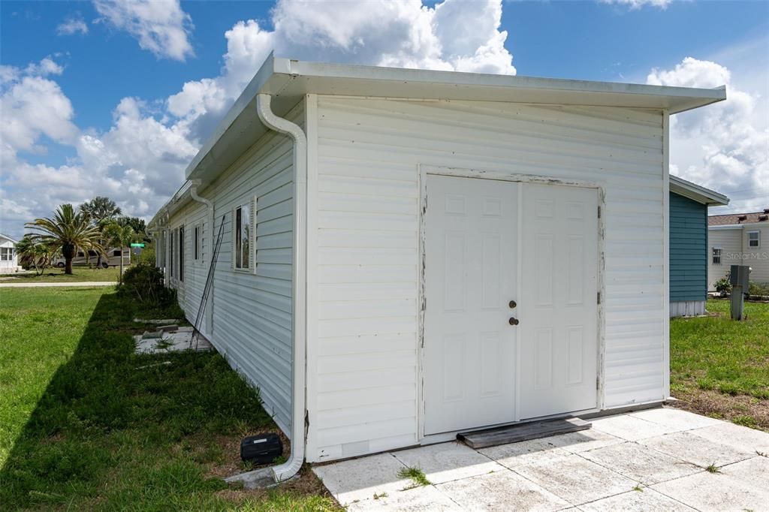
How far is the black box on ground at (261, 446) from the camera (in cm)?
337.9
